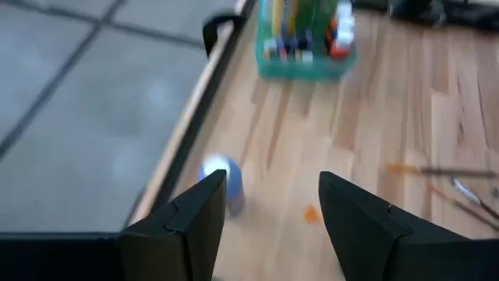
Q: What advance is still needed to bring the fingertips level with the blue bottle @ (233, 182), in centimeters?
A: around 14.9 centimeters
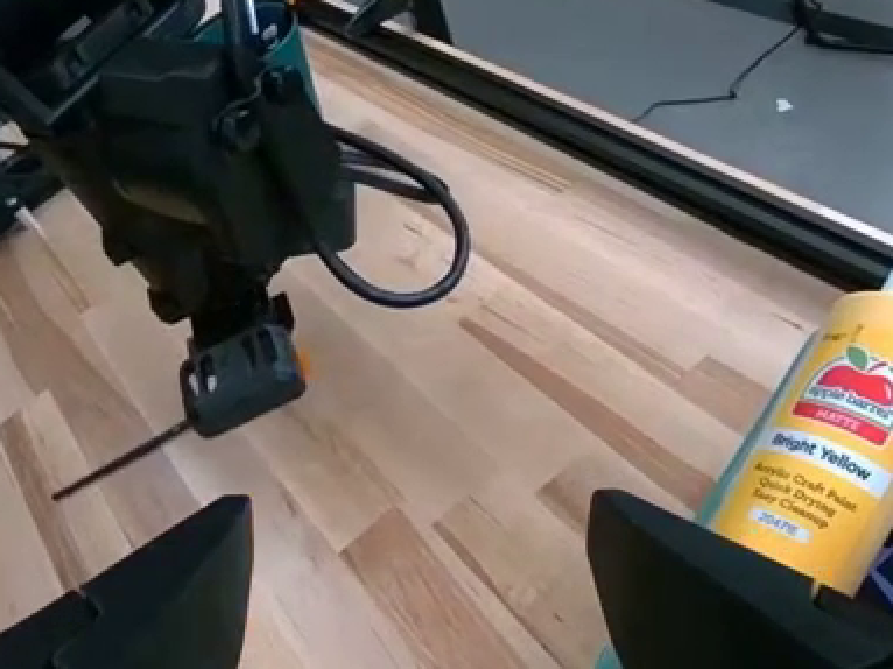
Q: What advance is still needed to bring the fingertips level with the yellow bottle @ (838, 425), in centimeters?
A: around 12.9 centimeters
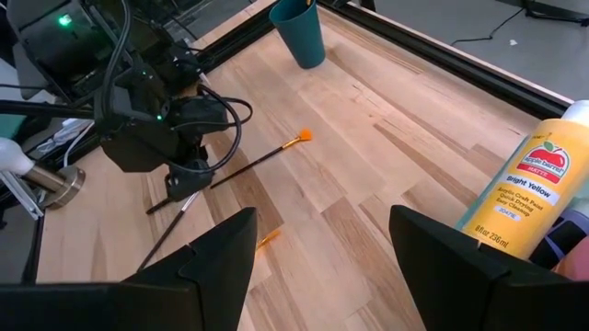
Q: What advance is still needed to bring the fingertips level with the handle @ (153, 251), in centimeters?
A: around 26.8 centimeters
